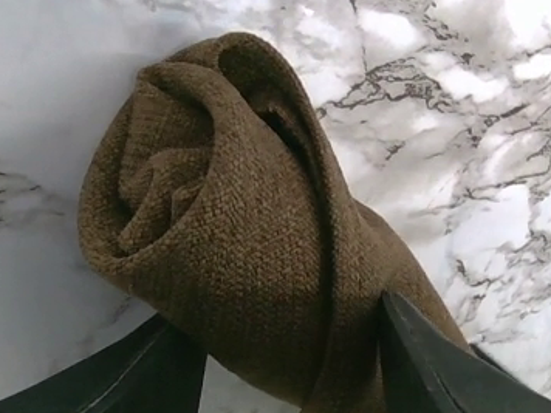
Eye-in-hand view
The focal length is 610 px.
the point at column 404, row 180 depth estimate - 7.4 inches
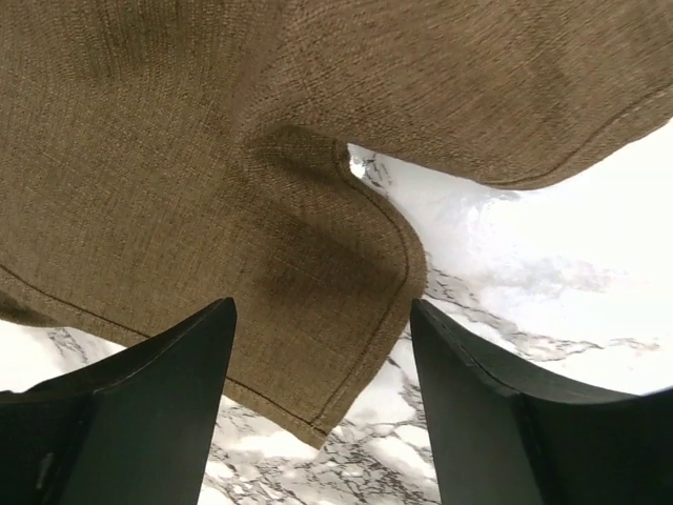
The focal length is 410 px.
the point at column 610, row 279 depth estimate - 6.2 inches
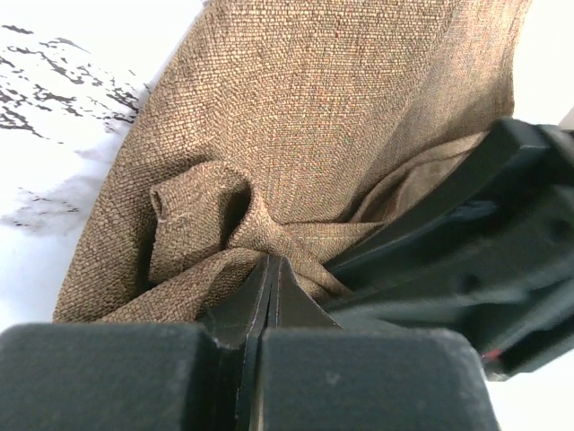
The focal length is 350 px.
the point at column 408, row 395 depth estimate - 1.2 inches
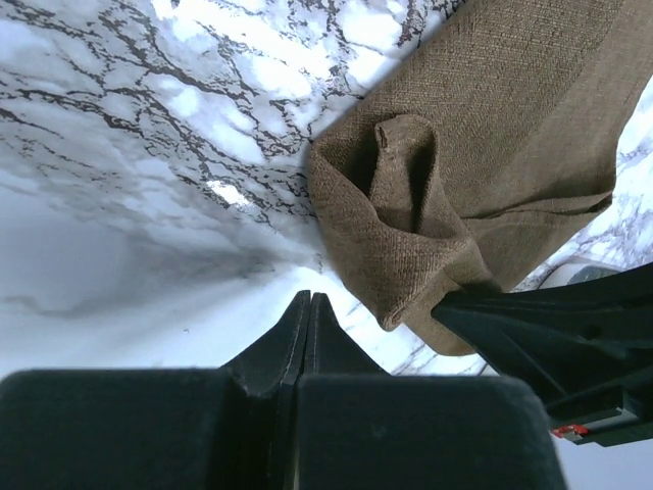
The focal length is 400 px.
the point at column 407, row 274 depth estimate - 4.8 inches
